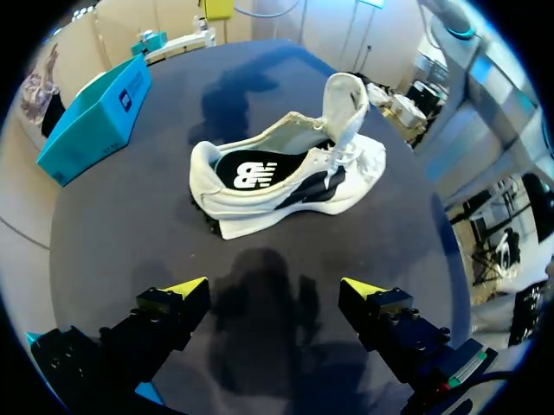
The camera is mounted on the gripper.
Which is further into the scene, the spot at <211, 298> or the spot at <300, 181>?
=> The spot at <211, 298>
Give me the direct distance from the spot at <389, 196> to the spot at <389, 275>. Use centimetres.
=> 13.7 centimeters
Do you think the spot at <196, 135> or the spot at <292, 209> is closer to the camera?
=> The spot at <292, 209>
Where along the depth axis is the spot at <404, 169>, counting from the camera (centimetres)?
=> 30.8 centimeters
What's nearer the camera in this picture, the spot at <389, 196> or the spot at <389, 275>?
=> The spot at <389, 275>
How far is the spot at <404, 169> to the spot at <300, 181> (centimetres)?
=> 28.9 centimeters
